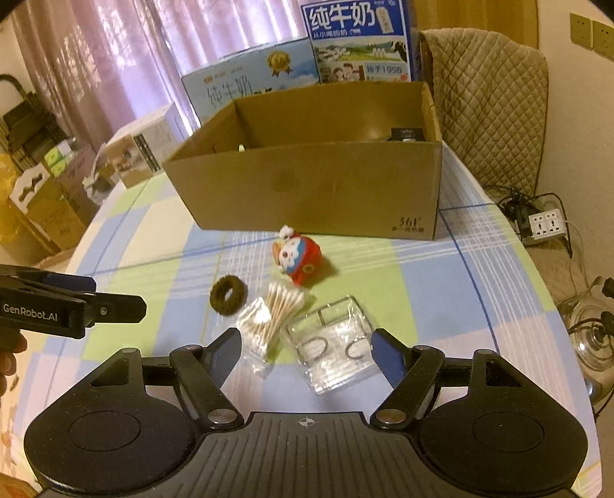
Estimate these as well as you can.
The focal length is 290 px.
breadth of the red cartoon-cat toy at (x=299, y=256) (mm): 44
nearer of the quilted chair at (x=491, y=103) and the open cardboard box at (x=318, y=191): open cardboard box
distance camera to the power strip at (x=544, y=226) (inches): 22.4
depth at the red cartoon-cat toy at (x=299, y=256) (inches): 11.4
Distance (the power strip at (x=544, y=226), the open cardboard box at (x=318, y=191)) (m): 0.680
